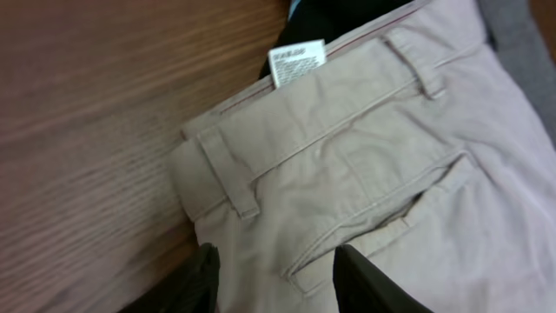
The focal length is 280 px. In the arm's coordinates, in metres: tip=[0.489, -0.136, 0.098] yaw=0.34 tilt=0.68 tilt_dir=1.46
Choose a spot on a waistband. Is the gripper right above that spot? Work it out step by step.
Waistband: pixel (244, 144)
Spot straight below the gripper: (232, 236)
Error right in the image ≈ 0.004 m
Error up in the image ≈ 0.054 m
Image right, in the arm's axes = (cos(yaw), sin(yaw)) = (cos(0.34), sin(0.34)) = (0.943, 0.333)
Image up, in the arm's axes = (-sin(yaw), cos(yaw)) = (-0.333, 0.943)
Move = error right · image right + error up · image up = 0.004 · (0.943, 0.333) + 0.054 · (-0.333, 0.943) = (-0.014, 0.052) m
New position = tip + move = (0.489, -0.136) + (-0.014, 0.052) = (0.475, -0.084) m
Length of the move = √((-0.014)² + 0.052²) = 0.054 m
Lined up (within 0.02 m)? 0.054 ≥ 0.02, so no
